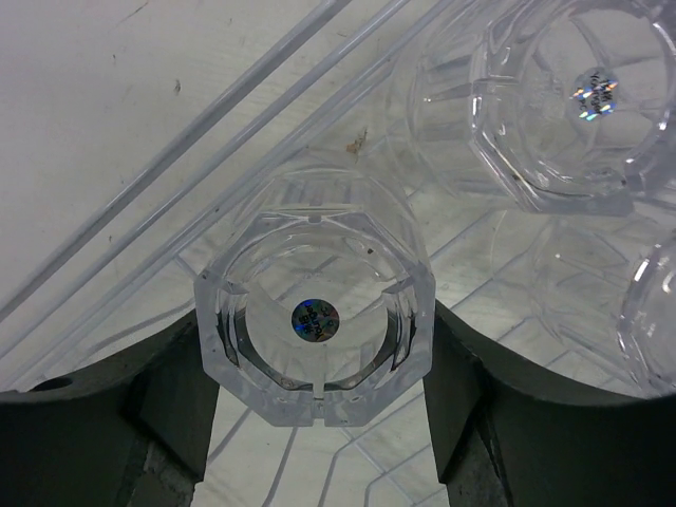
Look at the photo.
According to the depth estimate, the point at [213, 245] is 8.7 in from the camera.
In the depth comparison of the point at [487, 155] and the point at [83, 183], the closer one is the point at [487, 155].
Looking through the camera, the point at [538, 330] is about 9.3 in away.
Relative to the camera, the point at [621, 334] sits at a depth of 4.7 in.
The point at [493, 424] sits 2.9 in from the camera.
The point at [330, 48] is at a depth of 7.7 in.
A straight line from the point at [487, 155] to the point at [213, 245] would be 6.3 in long.
